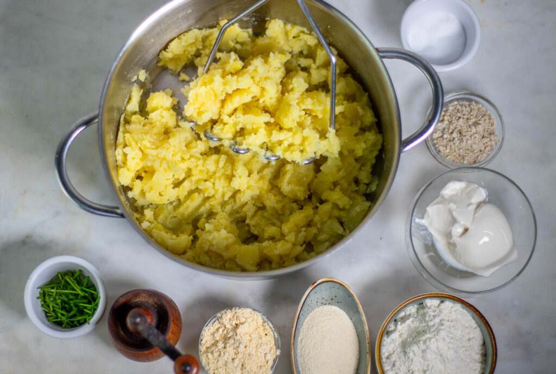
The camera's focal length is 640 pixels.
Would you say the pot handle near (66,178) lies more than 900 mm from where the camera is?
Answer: No
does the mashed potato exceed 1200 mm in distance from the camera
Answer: No
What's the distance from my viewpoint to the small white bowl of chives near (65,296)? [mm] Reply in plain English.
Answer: From where the picture was taken, the small white bowl of chives near (65,296) is about 571 mm away.
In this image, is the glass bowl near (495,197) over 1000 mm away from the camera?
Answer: No
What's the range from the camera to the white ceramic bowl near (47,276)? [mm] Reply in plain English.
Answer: From where the picture was taken, the white ceramic bowl near (47,276) is about 575 mm away.
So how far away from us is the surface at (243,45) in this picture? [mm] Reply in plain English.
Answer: The estimated depth of the surface at (243,45) from the camera is 611 mm.
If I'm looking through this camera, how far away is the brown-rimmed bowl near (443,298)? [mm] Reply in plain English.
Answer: The brown-rimmed bowl near (443,298) sits 574 mm from the camera.
